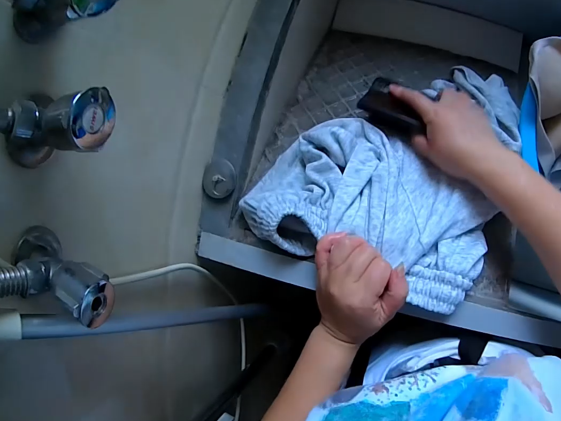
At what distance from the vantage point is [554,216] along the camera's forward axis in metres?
0.218

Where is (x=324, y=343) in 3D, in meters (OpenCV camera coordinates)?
(0.043, 0.139, 0.325)

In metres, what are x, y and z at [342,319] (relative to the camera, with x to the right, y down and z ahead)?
(0.057, 0.104, 0.298)

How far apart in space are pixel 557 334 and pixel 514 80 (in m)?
0.415

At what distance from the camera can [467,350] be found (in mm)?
282

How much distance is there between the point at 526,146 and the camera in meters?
0.311

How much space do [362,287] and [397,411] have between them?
4.43 inches

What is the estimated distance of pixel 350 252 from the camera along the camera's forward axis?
0.295m

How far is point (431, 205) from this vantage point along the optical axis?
0.328 metres

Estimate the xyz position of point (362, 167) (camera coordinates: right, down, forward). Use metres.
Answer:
(0.086, -0.047, 0.343)

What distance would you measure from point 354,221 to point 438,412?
19.7 cm

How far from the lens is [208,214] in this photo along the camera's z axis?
403mm

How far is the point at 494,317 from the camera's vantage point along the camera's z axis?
28.7 cm

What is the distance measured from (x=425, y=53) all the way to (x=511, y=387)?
1.627 ft

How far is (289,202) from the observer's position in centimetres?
33.6

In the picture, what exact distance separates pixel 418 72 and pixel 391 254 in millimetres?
310

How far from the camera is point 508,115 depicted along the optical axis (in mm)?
339

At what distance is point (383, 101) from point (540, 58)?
203 millimetres
